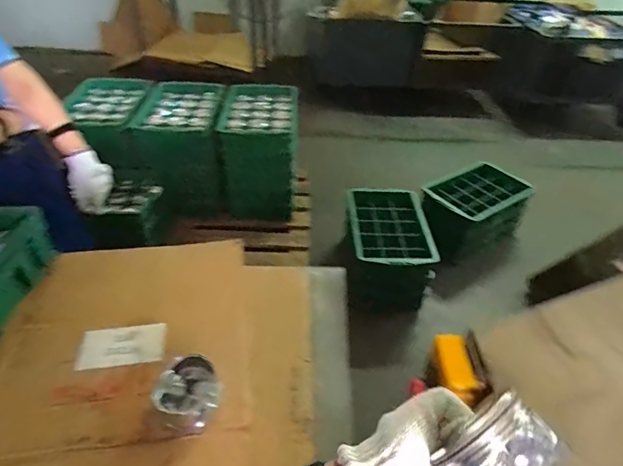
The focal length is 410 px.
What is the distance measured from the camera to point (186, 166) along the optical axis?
1.848 metres

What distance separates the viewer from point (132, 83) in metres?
1.838

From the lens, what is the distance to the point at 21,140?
100.5 cm

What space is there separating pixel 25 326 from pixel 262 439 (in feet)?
1.383

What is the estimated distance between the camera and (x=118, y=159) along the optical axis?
1.801 meters

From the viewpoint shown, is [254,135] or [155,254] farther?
[254,135]

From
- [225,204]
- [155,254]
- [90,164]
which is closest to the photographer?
[155,254]

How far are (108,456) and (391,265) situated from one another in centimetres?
129.0

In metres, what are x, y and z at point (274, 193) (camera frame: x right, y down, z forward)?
(-0.166, -0.177, 1.865)

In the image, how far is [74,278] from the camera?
2.377 feet

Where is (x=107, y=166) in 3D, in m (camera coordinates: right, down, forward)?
(-0.558, -0.182, 1.133)

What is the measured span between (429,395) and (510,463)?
6.8 cm

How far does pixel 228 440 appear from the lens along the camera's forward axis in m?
0.529

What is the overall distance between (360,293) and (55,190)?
114.0 cm

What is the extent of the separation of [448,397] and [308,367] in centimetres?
32.5

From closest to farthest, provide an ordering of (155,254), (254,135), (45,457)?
(45,457) < (155,254) < (254,135)

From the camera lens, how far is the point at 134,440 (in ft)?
1.751

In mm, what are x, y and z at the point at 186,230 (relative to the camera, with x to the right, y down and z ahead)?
(-582, -10, 1926)

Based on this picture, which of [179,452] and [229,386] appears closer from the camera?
[179,452]

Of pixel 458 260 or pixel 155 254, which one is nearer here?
pixel 155 254

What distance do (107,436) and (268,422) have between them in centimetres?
20.7

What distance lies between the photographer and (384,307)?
1.711 metres

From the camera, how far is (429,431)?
31.3cm
